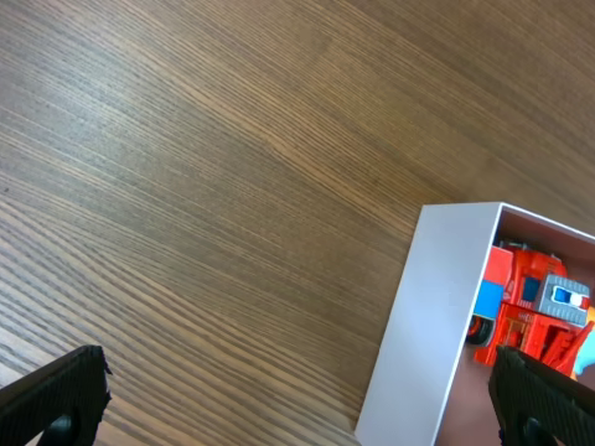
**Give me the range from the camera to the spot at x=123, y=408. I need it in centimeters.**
around 27.9 centimeters

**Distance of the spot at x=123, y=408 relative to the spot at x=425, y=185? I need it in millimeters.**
around 278 millimeters

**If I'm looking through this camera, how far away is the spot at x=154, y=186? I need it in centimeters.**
around 28.0 centimeters

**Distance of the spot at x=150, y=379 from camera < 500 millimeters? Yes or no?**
yes

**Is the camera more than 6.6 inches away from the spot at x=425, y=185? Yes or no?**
yes

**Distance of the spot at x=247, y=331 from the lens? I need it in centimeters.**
around 29.5 centimeters

